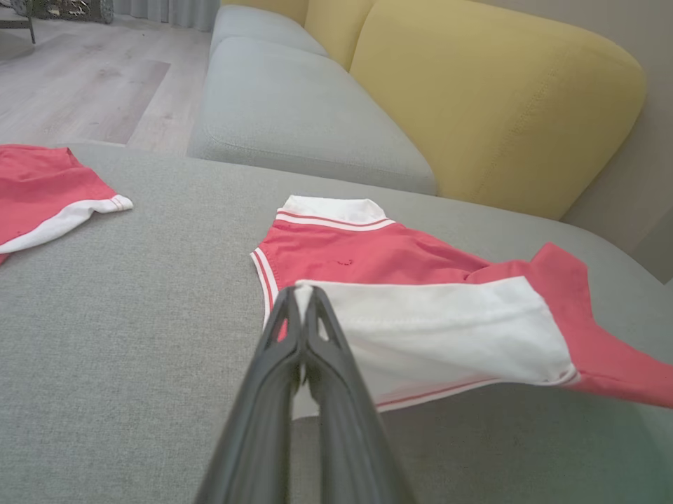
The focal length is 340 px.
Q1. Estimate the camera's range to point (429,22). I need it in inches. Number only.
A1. 41.6

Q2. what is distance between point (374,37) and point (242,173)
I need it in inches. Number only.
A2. 46.9

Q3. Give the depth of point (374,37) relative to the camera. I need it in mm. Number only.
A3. 1397

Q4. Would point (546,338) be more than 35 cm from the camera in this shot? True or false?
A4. false

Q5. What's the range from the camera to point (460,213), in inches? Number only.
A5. 23.1

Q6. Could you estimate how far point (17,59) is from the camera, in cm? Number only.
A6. 153.7

